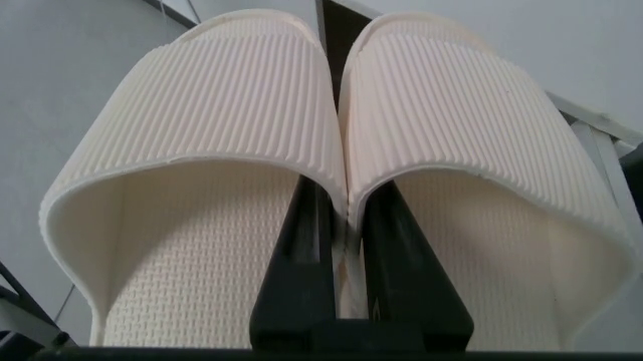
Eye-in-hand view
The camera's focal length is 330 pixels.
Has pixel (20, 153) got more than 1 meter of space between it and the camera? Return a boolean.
true
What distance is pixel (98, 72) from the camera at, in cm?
approx. 145.5 centimeters
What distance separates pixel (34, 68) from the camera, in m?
approx. 1.460 meters
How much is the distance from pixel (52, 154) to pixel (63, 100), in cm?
approx. 25.5 centimeters
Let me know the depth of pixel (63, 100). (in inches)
approx. 55.4 inches
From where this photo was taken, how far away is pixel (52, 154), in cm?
approx. 132.8 centimeters
